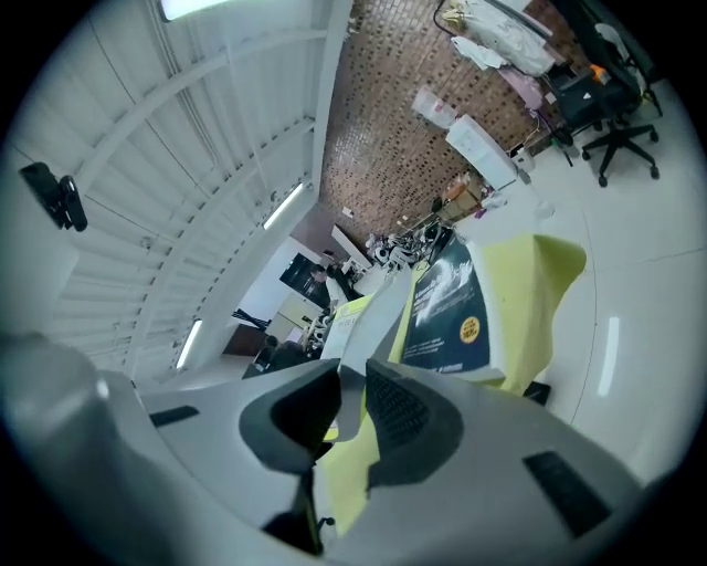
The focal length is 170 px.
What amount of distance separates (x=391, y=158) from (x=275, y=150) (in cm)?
178.1

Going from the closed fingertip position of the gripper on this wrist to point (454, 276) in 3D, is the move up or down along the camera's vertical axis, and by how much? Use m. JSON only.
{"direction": "up", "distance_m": 0.061}

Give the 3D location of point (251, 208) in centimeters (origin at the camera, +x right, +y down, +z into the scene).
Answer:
(-193.8, -138.5, 273.4)

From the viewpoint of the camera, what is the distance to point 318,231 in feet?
20.204

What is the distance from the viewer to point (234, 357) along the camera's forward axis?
4751mm

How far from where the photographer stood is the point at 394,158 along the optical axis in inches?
85.15

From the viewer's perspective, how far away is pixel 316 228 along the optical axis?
6.039 m

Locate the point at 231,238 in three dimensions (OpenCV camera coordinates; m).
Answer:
(-2.332, -0.826, 2.727)

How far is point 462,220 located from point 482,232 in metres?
0.508

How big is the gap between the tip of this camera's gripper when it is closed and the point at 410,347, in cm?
22.2

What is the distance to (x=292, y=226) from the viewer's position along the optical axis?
406.9 cm

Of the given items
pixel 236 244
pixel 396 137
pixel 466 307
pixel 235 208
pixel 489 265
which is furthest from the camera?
pixel 236 244

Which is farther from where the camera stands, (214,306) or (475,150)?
(214,306)

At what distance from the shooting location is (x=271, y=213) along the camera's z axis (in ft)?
9.289

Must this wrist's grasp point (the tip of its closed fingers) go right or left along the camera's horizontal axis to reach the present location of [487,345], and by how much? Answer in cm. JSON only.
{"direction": "right", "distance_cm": 16.1}

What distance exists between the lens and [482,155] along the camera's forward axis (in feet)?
3.937

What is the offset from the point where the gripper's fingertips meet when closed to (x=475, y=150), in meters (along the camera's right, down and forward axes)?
(1.239, -1.375, 1.102)

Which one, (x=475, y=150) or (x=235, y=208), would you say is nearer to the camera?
(x=475, y=150)

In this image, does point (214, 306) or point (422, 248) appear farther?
point (214, 306)

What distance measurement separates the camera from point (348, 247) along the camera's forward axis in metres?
5.320

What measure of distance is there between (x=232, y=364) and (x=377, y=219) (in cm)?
605.9

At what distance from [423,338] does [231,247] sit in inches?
147.52

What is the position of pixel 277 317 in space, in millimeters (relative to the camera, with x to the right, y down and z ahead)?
(-2774, 1327, 5740)

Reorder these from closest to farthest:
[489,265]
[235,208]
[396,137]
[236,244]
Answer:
[489,265]
[396,137]
[235,208]
[236,244]

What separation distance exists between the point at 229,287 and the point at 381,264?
367.7cm

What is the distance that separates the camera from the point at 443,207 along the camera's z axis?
1855 mm

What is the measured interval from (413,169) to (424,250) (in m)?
1.245
